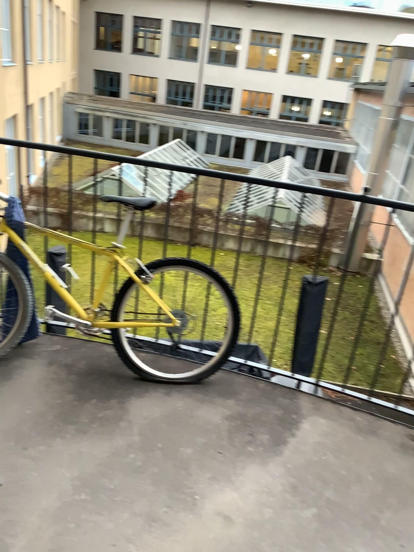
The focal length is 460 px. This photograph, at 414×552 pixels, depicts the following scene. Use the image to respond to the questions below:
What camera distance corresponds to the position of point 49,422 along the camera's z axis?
75.4 inches

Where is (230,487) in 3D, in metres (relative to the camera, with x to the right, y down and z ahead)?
(0.09, 0.82, 1.73)

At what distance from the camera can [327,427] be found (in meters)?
2.10

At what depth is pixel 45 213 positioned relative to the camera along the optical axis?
2.30 metres

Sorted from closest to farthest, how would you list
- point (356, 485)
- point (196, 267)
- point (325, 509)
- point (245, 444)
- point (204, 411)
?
point (325, 509)
point (356, 485)
point (245, 444)
point (204, 411)
point (196, 267)

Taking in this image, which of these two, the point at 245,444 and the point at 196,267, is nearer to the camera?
the point at 245,444

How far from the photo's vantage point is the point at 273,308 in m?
2.30

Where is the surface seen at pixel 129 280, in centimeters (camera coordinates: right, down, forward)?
(-38, 5, 224)

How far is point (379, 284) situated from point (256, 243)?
597 mm

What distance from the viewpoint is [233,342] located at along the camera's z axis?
91.8 inches

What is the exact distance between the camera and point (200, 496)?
1676 mm

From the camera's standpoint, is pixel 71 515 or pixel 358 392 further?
pixel 358 392

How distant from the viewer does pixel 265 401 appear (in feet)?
7.29

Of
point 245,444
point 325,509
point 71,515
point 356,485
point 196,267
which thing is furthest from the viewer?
point 196,267

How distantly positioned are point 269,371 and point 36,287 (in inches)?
49.1

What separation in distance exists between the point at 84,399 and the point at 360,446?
48.9 inches

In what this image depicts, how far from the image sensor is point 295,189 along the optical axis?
81.8 inches

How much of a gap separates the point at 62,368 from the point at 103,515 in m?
0.86

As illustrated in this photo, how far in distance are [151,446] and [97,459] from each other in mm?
219

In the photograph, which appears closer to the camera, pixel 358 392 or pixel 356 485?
pixel 356 485

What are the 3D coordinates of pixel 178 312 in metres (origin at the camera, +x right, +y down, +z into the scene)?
(-0.13, 0.21, 2.27)

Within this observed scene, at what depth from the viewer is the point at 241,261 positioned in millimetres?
2238

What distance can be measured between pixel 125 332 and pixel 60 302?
0.44m
